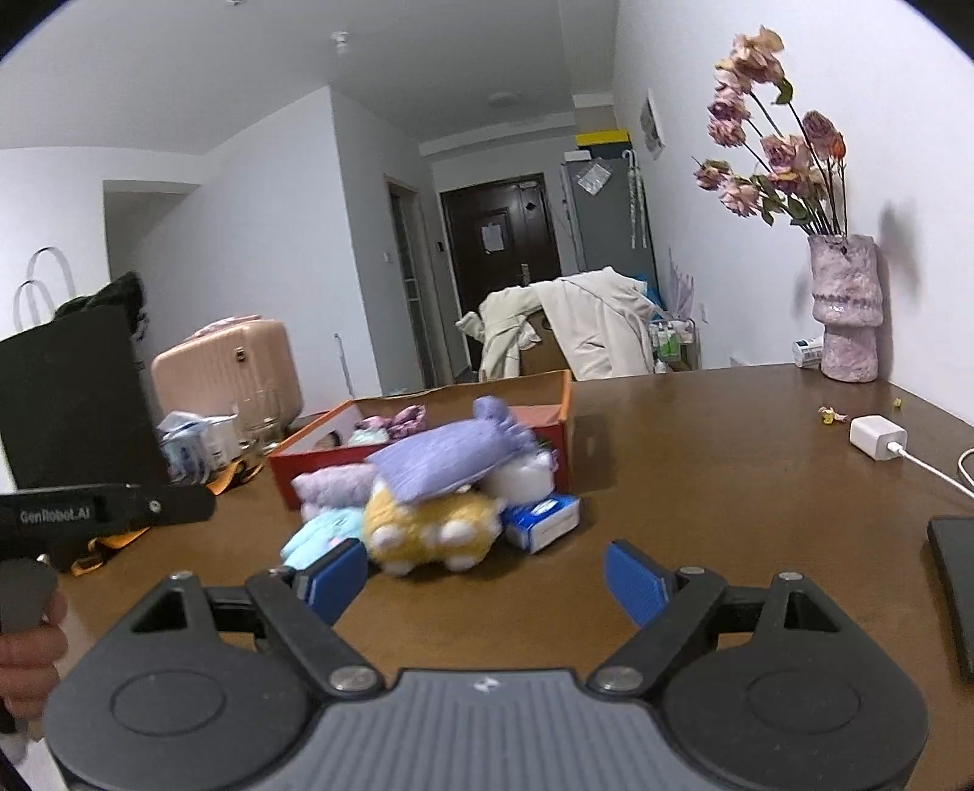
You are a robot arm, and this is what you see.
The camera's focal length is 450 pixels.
Question: How long is the box located at (x=536, y=526) physically?
Answer: about 2.4 inches

Question: Not the length, the width: how wide is the box located at (x=536, y=526)?
Answer: about 1.3 inches

Question: Give me the depth of the box located at (x=536, y=526).
Answer: about 12.7 inches

Question: From this vantage point, how far off is the pink suitcase?
Answer: about 29.9 inches

Question: How far does the camera sit from the yellow plush toy?
Answer: about 11.9 inches

